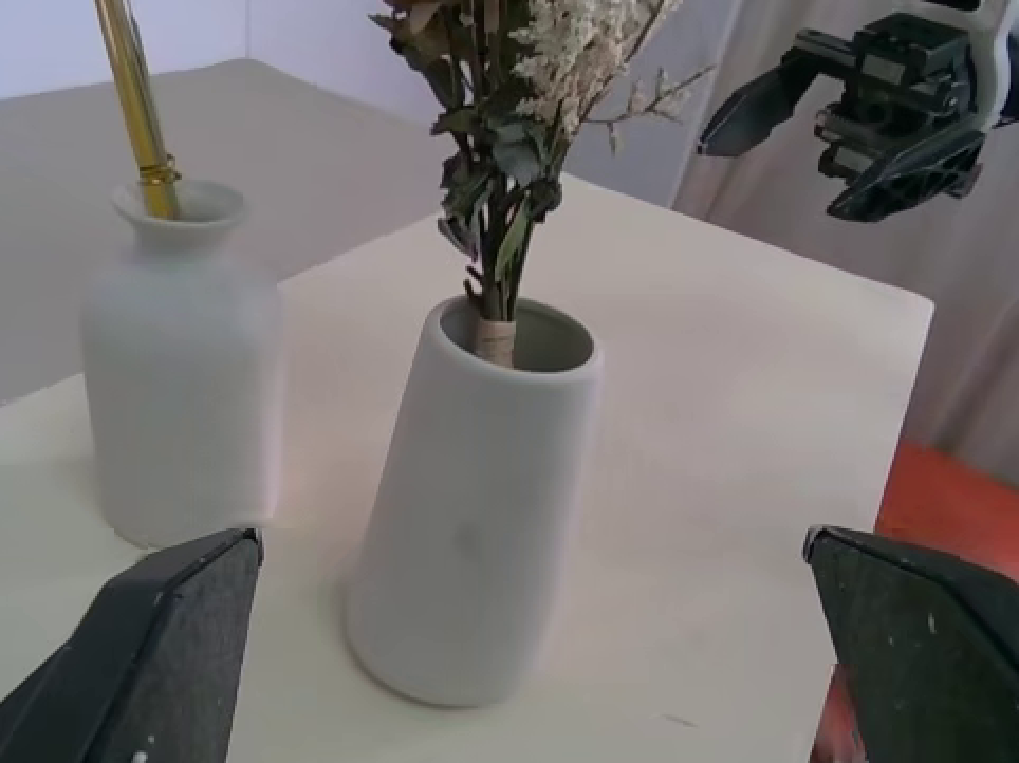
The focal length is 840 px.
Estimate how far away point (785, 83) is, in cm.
37.0
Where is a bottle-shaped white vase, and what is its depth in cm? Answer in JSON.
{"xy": [178, 368], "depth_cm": 28.5}
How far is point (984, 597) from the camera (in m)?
0.07
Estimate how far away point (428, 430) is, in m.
0.25
